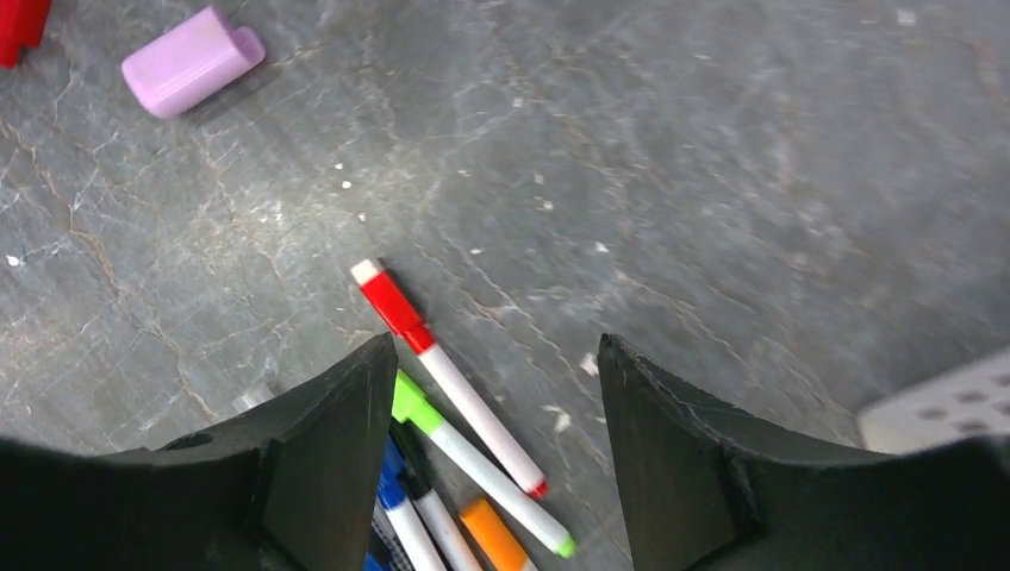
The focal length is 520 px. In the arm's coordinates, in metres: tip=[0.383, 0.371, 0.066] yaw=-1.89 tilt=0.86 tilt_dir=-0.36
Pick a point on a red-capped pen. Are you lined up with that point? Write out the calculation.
Red-capped pen: pixel (447, 374)
Going straight down, the gripper lands at: (492, 326)
Gap right in the image ≈ -0.016 m
Gap up in the image ≈ -0.017 m
Image right, in the arm's axes = (cos(yaw), sin(yaw)) = (cos(-1.89), sin(-1.89)) = (-0.314, -0.949)
Image up, in the arm's axes = (-sin(yaw), cos(yaw)) = (0.949, -0.314)
Move = gap right · image right + gap up · image up = -0.016 · (-0.314, -0.949) + (-0.017) · (0.949, -0.314) = (-0.011, 0.021) m
Goal = tip + move = (0.383, 0.371) + (-0.011, 0.021) = (0.372, 0.392) m
Distance to move = √((-0.011)² + 0.021²) = 0.024 m
Lined up (within 0.02 m)? 0.024 ≥ 0.02, so no
